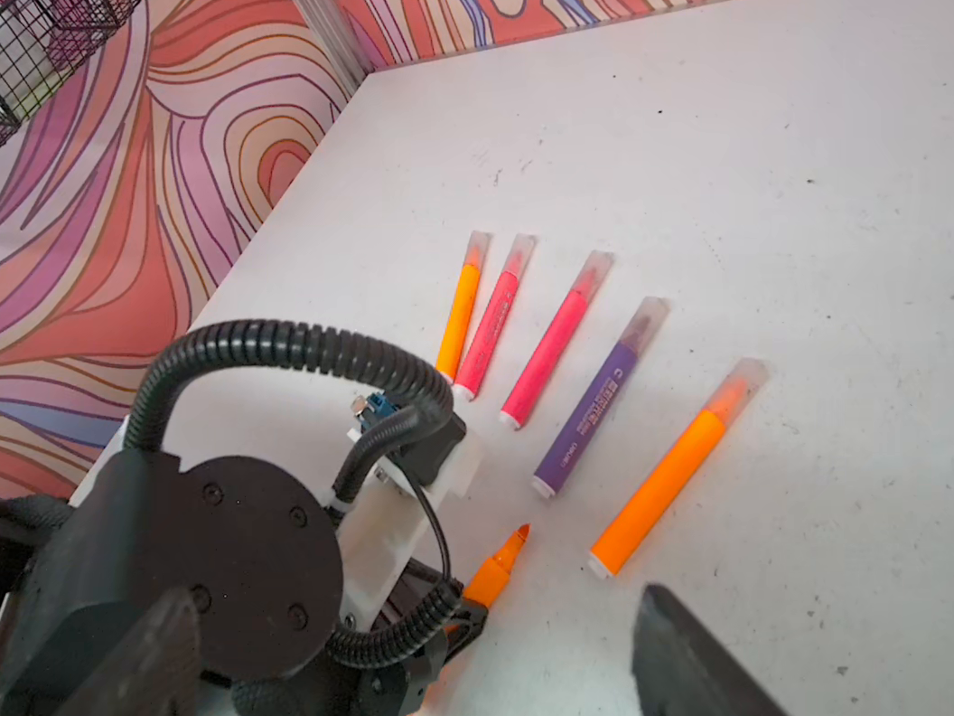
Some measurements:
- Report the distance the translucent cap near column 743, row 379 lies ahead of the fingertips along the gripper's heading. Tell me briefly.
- Approximately 22.0 cm.
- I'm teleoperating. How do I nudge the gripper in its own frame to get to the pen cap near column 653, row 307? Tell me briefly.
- You'd move 15.5 cm right, 10.5 cm down and 28.2 cm forward.
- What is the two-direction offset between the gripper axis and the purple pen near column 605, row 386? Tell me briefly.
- Shift 11.6 cm right and 13.4 cm down.
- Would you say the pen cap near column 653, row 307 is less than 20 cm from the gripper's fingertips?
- no
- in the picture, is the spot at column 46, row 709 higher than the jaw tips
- No.
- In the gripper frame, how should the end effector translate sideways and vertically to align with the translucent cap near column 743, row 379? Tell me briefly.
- Go 18.5 cm right and 11.3 cm down.
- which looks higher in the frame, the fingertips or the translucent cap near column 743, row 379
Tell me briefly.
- In the frame, the translucent cap near column 743, row 379 appears higher than the fingertips.
